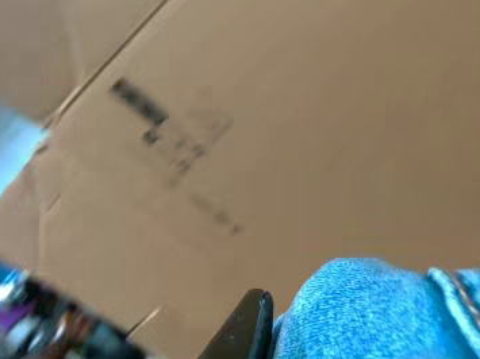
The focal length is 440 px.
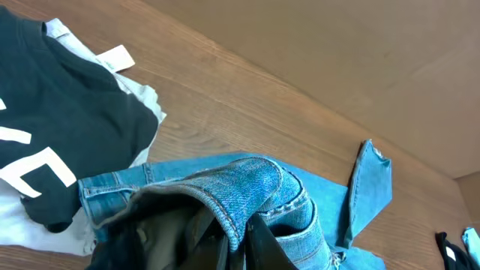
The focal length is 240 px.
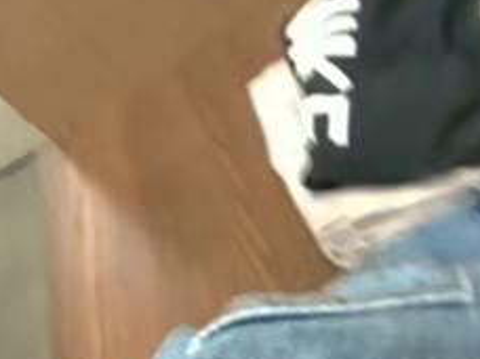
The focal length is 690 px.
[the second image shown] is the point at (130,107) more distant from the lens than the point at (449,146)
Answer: No.
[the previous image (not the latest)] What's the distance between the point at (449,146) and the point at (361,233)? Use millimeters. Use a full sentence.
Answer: The point at (449,146) and the point at (361,233) sit about 529 millimetres from each other.
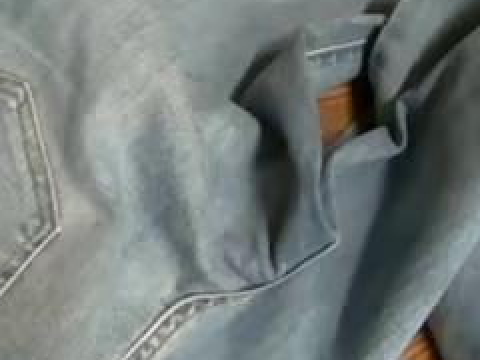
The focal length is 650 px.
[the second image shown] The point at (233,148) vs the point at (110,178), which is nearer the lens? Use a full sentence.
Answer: Looking at the point at (233,148) and the point at (110,178), what sits nearer the lens is the point at (110,178).
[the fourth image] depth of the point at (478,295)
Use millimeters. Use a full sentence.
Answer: The camera's distance to the point at (478,295) comes out to 374 millimetres.
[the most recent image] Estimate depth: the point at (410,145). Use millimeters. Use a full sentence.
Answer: In camera coordinates, the point at (410,145) has a depth of 359 millimetres.
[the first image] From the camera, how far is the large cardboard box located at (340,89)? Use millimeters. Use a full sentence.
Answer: The z-distance from the camera to the large cardboard box located at (340,89) is 508 millimetres.
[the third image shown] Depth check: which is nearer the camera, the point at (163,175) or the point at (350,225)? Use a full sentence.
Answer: Looking at the point at (163,175) and the point at (350,225), the camera sits closer to the point at (350,225).
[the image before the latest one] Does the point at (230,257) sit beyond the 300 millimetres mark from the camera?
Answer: Yes.
